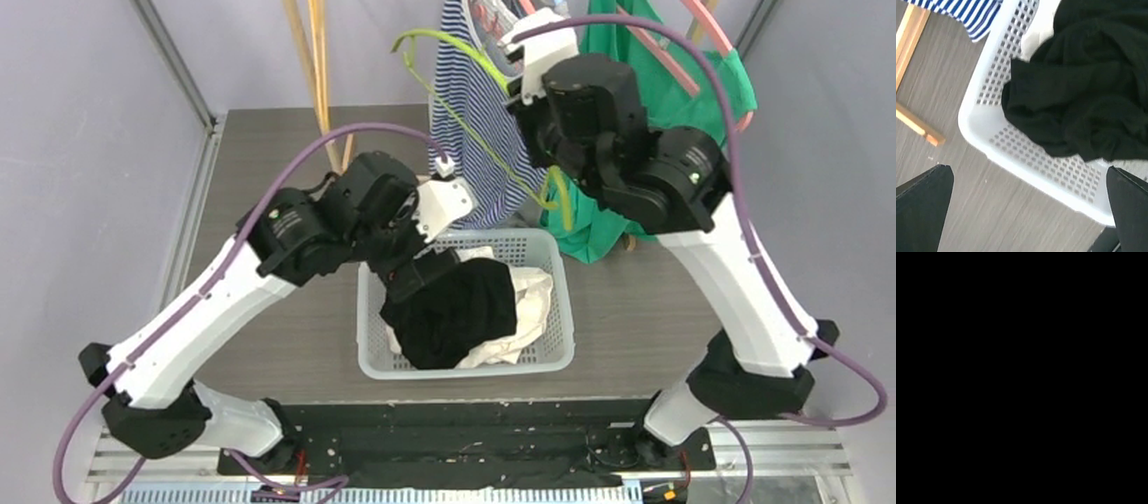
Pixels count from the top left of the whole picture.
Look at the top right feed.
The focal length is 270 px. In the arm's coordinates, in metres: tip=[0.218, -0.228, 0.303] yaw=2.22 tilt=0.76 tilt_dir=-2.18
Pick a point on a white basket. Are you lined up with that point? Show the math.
White basket: at (1041, 184)
Going straight down, the gripper lands at: (1069, 131)
Gap right in the image ≈ -0.038 m
Gap up in the image ≈ -0.073 m
Image right, in the arm's axes = (cos(yaw), sin(yaw)) = (cos(2.22), sin(2.22)) = (-0.605, 0.797)
Image up, in the arm's axes = (-sin(yaw), cos(yaw)) = (-0.797, -0.605)
Move = gap right × image right + gap up × image up = -0.038 × (-0.605, 0.797) + (-0.073) × (-0.797, -0.605) = (0.081, 0.014) m
Goal = tip + move = (0.218, -0.228) + (0.081, 0.014) = (0.299, -0.214) m
Length of the move = √(0.081² + 0.014²) = 0.082 m
Lined up (within 0.02 m)? 0.082 ≥ 0.02, so no
